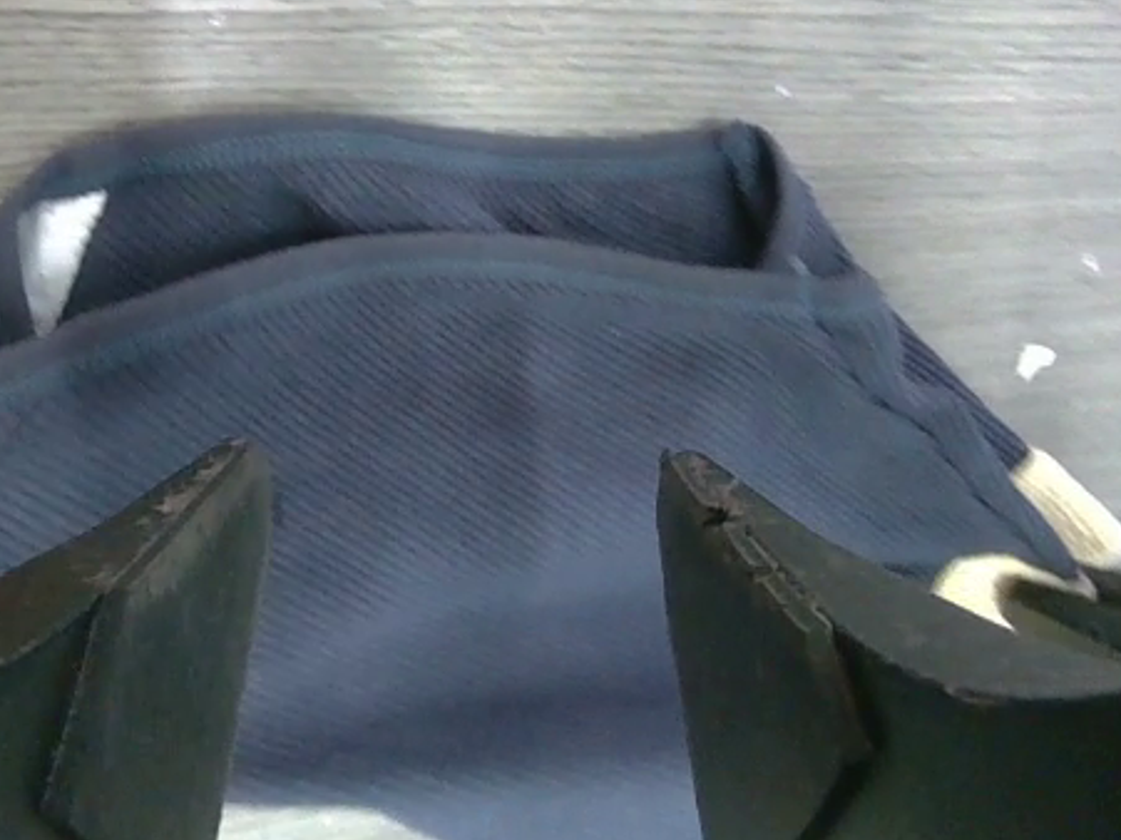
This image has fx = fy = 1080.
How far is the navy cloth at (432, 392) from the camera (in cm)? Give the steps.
Actual size: about 12.6 cm
Edges: (322, 798), (501, 138)
Apparent size = sqrt((501 - 322)^2 + (798 - 138)^2) = 684 px
Distance = focal length * actual size / apparent size = 1080 * 12.6 / 684 = 19.9 cm
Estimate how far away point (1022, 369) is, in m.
0.252
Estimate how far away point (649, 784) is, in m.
0.211
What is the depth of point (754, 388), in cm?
20.7
